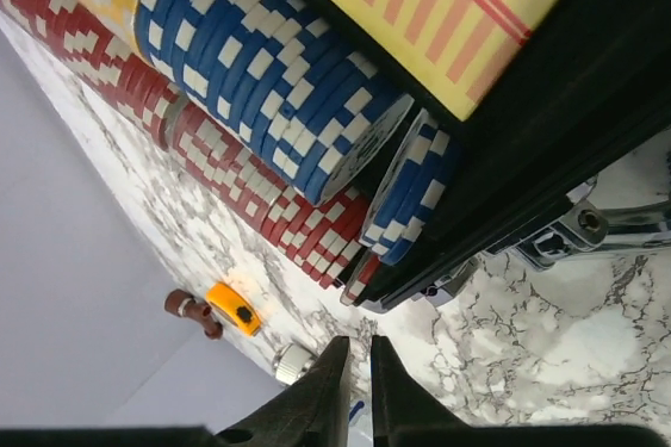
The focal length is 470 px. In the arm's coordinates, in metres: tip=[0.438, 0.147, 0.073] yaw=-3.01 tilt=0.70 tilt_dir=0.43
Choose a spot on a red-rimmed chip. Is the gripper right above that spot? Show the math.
Red-rimmed chip: pixel (355, 284)
Going straight down, the gripper lands at: (396, 305)
Error right in the image ≈ -0.009 m
Error up in the image ≈ 0.018 m
Image right, in the arm's axes = (cos(yaw), sin(yaw)) = (cos(-3.01), sin(-3.01)) = (-0.991, -0.131)
Image up, in the arm's axes = (-sin(yaw), cos(yaw)) = (0.131, -0.991)
Move = error right × image right + error up × image up = -0.009 × (-0.991, -0.131) + 0.018 × (0.131, -0.991) = (0.011, -0.017) m
Target = tip + move = (0.438, 0.147) + (0.011, -0.017) = (0.449, 0.130) m
Length of the move = √(0.011² + (-0.017)²) = 0.02025 m
Lined up (within 0.02 m)? 0.02025 ≥ 0.02, so no
